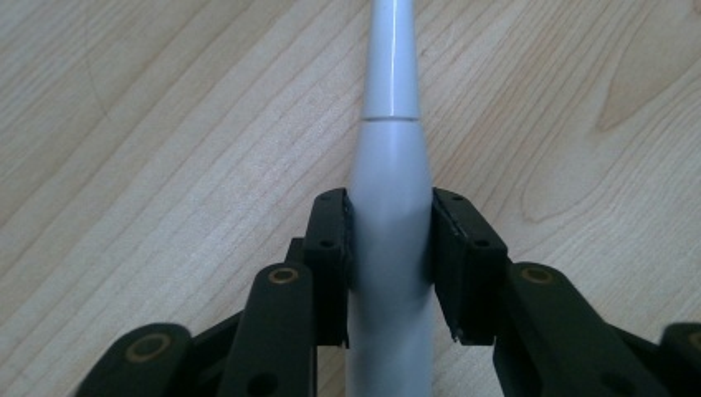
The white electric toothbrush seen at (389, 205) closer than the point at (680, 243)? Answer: Yes
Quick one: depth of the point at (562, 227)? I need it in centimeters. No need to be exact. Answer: 13 cm
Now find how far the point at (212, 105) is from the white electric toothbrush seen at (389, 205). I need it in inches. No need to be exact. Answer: 3 in
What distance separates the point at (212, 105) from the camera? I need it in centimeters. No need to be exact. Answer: 12 cm
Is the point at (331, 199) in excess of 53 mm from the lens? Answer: Yes
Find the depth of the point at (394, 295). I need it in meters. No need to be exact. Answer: 0.09 m
